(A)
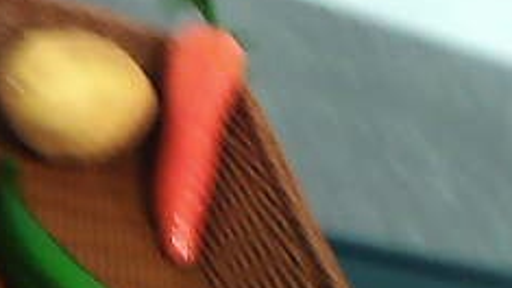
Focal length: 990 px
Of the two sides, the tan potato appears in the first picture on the left.
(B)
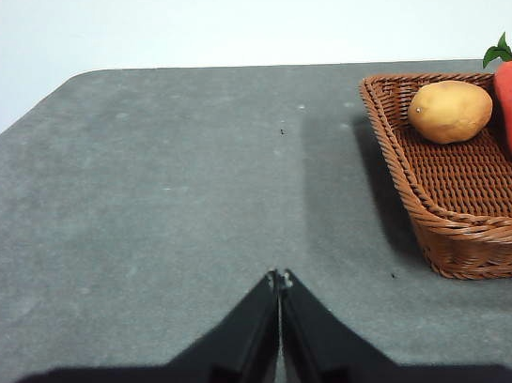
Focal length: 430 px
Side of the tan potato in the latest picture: right.
